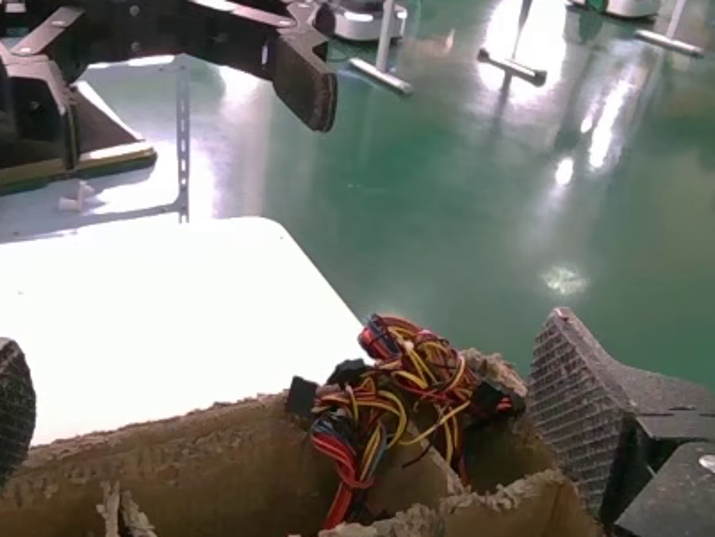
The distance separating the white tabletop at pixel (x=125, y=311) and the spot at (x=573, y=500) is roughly 66.4 centimeters.
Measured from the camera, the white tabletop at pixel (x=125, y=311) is 99.8 centimeters away.
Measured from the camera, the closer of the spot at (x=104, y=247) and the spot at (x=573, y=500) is the spot at (x=573, y=500).
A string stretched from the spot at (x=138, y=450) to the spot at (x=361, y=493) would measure 14.6 centimeters.
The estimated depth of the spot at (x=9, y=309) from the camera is 97.5 centimeters.
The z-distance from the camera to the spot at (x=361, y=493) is 50.4 centimeters.
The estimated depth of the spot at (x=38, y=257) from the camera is 108.8 centimeters.
